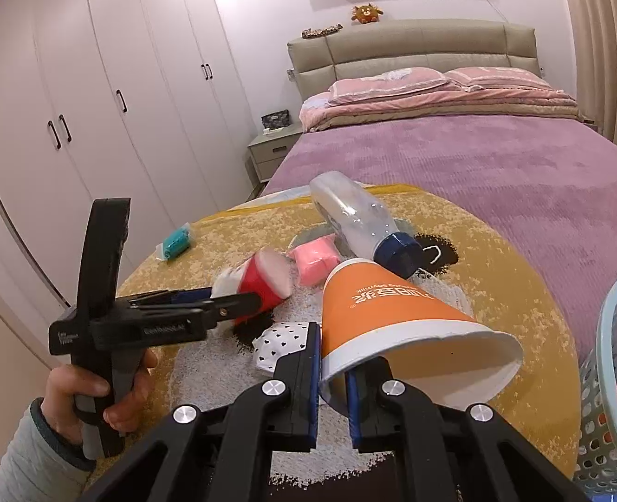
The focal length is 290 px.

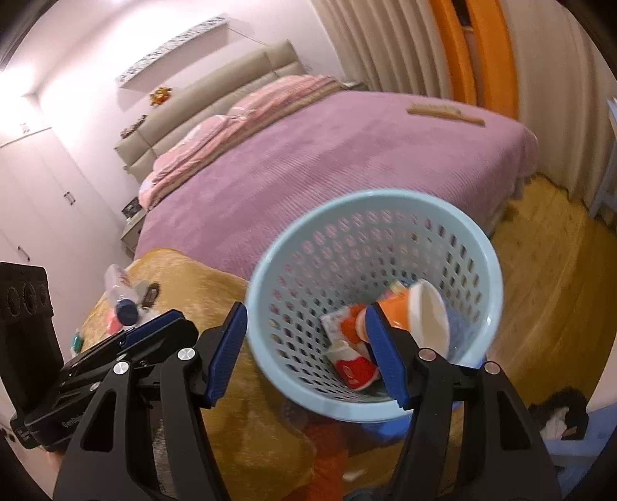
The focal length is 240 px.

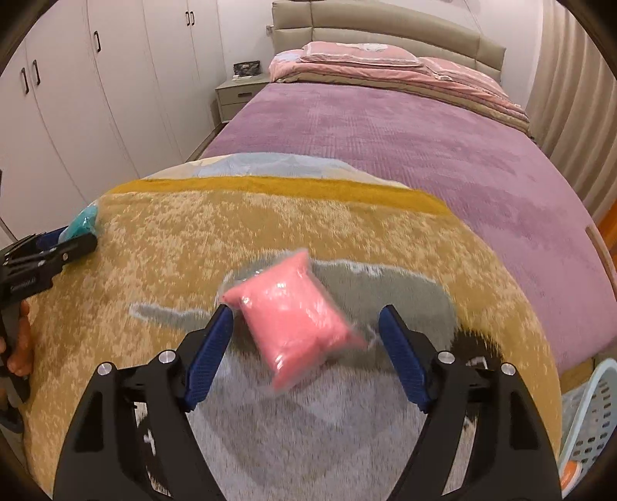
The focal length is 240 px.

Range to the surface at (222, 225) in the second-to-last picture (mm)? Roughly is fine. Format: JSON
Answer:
{"estimate_mm": 764}
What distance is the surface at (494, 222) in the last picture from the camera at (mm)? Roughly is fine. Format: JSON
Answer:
{"estimate_mm": 423}
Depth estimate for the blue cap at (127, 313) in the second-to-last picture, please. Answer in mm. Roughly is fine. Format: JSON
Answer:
{"estimate_mm": 267}
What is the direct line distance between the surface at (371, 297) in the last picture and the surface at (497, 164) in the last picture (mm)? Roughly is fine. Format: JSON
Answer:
{"estimate_mm": 850}
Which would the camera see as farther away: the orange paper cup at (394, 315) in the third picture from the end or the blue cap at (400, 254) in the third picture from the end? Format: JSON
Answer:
{"estimate": "blue cap"}
